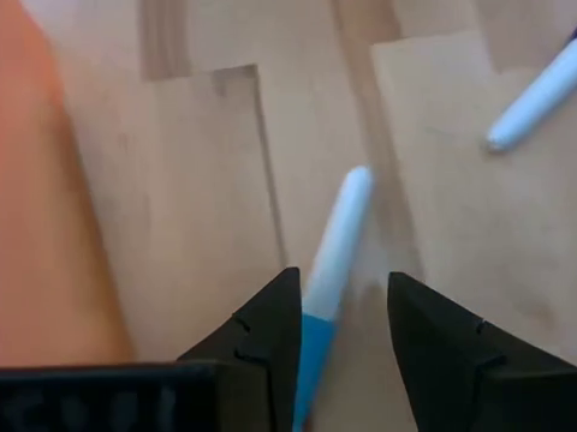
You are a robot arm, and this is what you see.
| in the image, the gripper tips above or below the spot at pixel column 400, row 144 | Below. |
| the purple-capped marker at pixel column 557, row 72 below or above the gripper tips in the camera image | Above. |
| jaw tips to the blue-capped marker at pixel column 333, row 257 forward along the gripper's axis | 1.4 cm. |
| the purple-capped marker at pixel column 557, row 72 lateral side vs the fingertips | Right. |
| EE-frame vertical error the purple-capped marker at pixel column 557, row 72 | Up: 5.8 cm. |
